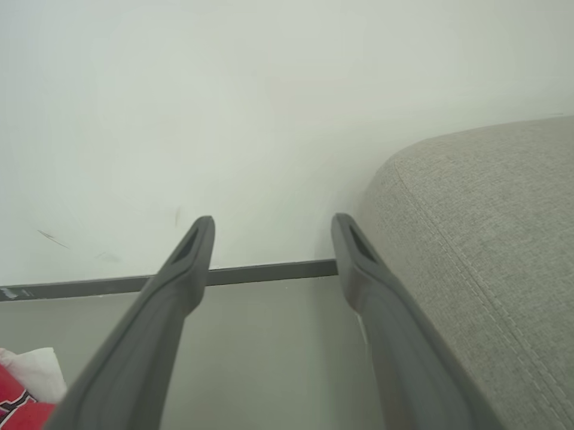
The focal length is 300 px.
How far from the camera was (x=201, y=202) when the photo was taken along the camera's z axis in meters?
0.460

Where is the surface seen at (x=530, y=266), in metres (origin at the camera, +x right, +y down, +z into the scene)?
(0.135, 0.028, 0.175)

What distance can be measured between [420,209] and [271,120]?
0.219m

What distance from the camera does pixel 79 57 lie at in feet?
1.036

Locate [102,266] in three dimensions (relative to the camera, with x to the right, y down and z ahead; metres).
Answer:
(-0.361, 0.101, 0.548)

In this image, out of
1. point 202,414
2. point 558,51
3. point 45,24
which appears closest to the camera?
point 45,24

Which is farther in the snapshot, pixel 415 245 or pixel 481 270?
pixel 415 245

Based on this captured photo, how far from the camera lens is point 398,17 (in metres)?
0.314

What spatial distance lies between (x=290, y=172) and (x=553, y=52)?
1.077 ft

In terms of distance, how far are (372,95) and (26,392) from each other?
46.3 centimetres

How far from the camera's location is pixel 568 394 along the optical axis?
133 millimetres

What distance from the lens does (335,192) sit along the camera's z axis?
459 mm

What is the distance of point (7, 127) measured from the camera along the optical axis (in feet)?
1.187

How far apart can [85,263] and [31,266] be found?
4.71 inches

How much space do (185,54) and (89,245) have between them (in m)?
0.391

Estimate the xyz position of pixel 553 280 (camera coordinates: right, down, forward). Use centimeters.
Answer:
(14.0, 3.5, 16.4)

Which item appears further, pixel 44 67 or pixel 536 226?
pixel 44 67

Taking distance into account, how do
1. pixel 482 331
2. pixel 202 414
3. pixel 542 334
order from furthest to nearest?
pixel 202 414 → pixel 482 331 → pixel 542 334

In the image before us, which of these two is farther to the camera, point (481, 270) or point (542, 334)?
point (481, 270)

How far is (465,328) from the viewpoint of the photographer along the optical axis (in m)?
0.183

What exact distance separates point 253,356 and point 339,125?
0.373 m

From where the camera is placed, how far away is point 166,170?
41.9cm

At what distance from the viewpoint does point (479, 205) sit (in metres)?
0.217
